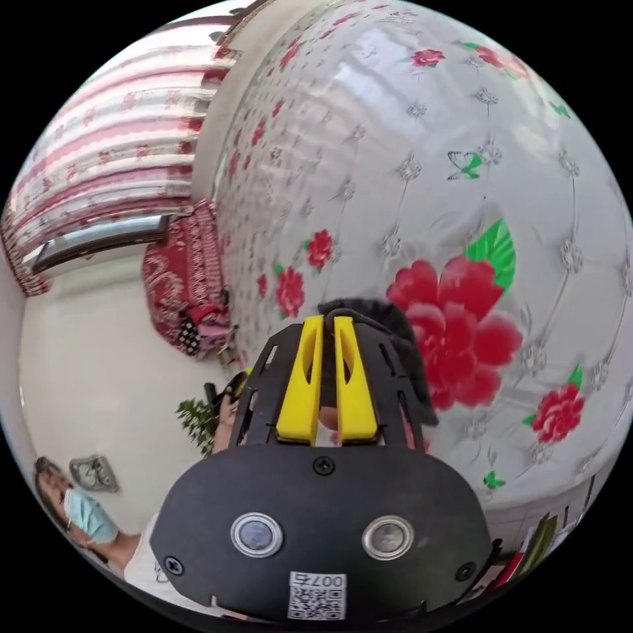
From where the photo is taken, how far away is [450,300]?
0.204 metres

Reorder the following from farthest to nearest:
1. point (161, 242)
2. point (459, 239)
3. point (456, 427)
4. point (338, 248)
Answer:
point (161, 242), point (338, 248), point (456, 427), point (459, 239)

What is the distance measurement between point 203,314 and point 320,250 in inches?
42.18

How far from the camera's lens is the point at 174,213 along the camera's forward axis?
116.4 cm

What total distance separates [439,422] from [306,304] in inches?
14.97

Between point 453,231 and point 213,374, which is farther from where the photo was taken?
point 213,374

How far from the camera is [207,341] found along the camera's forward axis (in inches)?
48.57

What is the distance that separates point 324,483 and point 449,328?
0.801 feet

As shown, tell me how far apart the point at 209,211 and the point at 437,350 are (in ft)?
6.351

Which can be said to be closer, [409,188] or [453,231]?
[453,231]

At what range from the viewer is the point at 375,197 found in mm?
261

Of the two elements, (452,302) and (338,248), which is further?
(338,248)

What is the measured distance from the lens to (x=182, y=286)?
1.109m

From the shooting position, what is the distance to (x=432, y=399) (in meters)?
0.235

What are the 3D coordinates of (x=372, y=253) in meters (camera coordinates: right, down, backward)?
(0.092, -0.118, -0.290)

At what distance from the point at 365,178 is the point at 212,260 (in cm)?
138.2

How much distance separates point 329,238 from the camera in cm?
36.4

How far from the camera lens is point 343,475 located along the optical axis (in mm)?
43

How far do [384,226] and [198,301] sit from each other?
4.152 feet

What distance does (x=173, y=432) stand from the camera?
1.144 meters

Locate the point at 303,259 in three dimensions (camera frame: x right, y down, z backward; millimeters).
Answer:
(-36, -161, -444)

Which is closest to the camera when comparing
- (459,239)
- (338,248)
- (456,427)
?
(459,239)

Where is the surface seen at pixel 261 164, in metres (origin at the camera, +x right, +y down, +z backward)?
(-0.237, -0.669, -0.584)
